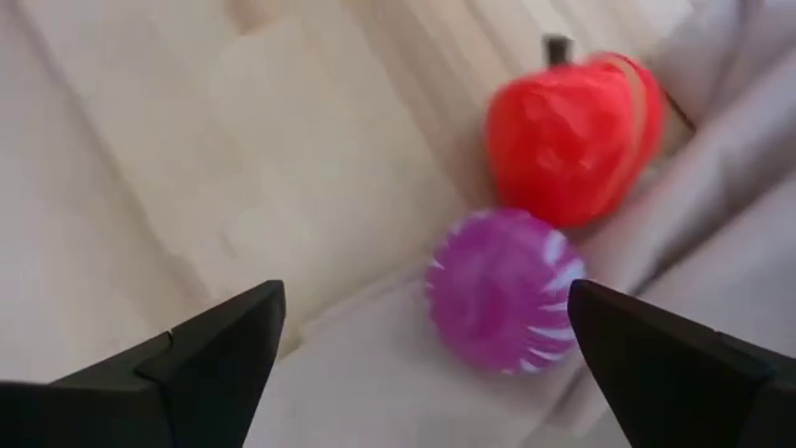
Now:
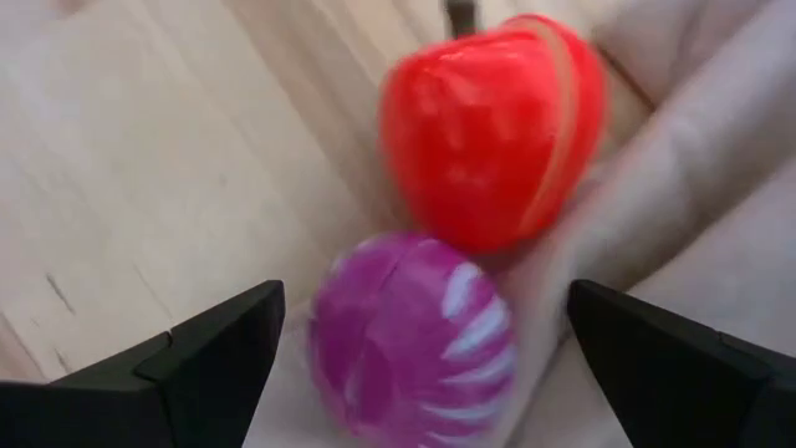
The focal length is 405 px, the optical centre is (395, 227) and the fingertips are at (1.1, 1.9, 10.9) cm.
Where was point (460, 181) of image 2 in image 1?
[550, 173]
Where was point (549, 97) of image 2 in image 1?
[621, 115]
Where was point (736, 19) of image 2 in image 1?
[768, 59]
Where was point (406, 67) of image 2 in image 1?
[514, 88]
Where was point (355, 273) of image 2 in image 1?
[471, 235]
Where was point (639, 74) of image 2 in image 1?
[681, 98]
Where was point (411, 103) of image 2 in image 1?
[514, 116]
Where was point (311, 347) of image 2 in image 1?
[434, 288]
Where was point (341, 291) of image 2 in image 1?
[460, 248]
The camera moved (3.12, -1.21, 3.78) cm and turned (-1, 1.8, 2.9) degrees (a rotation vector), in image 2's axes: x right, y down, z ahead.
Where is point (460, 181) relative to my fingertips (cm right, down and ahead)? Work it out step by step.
Same point in image 1: (550, 173)
Lens distortion: small
Corrected for the turn = (550, 173) rotated by (1, -1.8, -2.9) degrees = (533, 159)
Disparity in x = 533 − 460 = 73 px
Pixels from centre = 533 − 395 = 138 px
Depth = (focal length × move right − pixels from centre × move ahead) ÷ disparity = (405 × 3.12 − 138 × 3.78) ÷ 73 = (1263.6 − 521.64) ÷ 73 = 741.96 ÷ 73 = 10.2 cm
Right of the camera = (x − centre x) × depth ÷ focal length = (460 − 395) × 10.2 ÷ 405 = 1.6 cm
Down from the camera = (y − centre y) × depth ÷ focal length = (181 − 227) × 10.2 ÷ 405 = -1.2 cm
From the fingertips = (right, down, depth) − fingertips = (1.6, -1.2, 10.2) − (1.1, 1.9, 10.9) = (0.5, -3.1, -0.7) cm
Would the fingertips close on that exact spot? no
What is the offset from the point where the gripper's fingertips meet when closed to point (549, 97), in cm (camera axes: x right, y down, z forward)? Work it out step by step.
Same point in image 1: (621, 115)
Lens distortion: small
Corrected for the turn = (621, 115) rotated by (1, -1.8, -2.9) degrees = (600, 98)
Disparity in x = 600 − 549 = 51 px
Pixels from centre = 600 − 395 = 205 px
Depth = (focal length × move right − pixels from centre × move ahead) ÷ disparity = (405 × 3.12 − 205 × 3.78) ÷ 51 = (1263.6 − 774.9) ÷ 51 = 488.7 ÷ 51 = 9.6 cm
Right of the camera = (x − centre x) × depth ÷ focal length = (549 − 395) × 9.6 ÷ 405 = 3.7 cm
Down from the camera = (y − centre y) × depth ÷ focal length = (97 − 227) × 9.6 ÷ 405 = -3.1 cm
From the fingertips = (right, down, depth) − fingertips = (3.7, -3.1, 9.6) − (1.1, 1.9, 10.9) = (2.6, -5.0, -1.3) cm
Would the fingertips close on that exact spot? no
